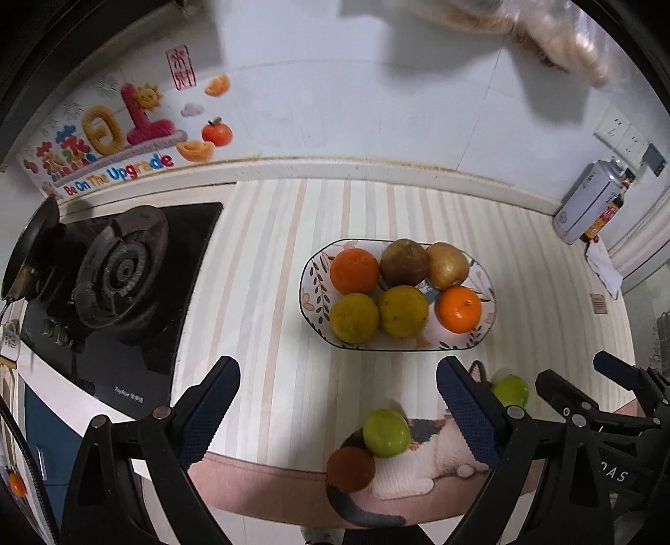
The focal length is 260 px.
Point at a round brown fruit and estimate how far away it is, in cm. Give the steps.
Pixel: (403, 263)
Edges: (379, 263), (428, 261)
Apparent span = sqrt((428 - 379)^2 + (263 - 261)^2) = 49 px
Real span: about 6.3 cm
Distance = focal length * real span / apparent span = 260 * 6.3 / 49 = 33.4 cm
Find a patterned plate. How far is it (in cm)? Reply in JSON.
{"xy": [319, 296], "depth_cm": 34.2}
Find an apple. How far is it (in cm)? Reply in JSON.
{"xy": [387, 437], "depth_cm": 23.0}
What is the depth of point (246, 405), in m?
0.29
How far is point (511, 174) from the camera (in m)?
0.39
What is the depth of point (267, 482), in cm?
24.2
